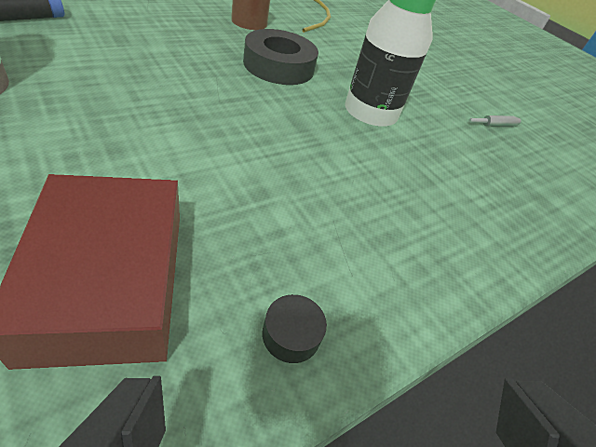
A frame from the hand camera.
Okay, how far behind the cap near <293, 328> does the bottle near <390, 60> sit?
about 108 mm
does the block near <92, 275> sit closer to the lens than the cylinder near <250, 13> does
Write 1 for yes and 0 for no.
1
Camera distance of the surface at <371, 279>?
about 206 mm
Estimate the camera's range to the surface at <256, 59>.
about 319 mm
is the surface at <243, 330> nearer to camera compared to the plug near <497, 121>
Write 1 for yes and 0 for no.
1
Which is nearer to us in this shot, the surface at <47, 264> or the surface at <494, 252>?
the surface at <47, 264>
